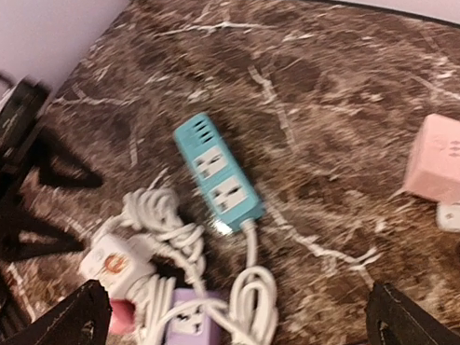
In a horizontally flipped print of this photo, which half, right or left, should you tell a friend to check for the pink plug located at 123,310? right
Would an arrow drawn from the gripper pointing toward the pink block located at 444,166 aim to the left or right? right
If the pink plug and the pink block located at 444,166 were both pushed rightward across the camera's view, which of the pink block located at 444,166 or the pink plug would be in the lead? the pink block
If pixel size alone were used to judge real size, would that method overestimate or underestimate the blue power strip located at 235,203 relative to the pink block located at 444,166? underestimate
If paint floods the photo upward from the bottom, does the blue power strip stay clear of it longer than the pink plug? yes
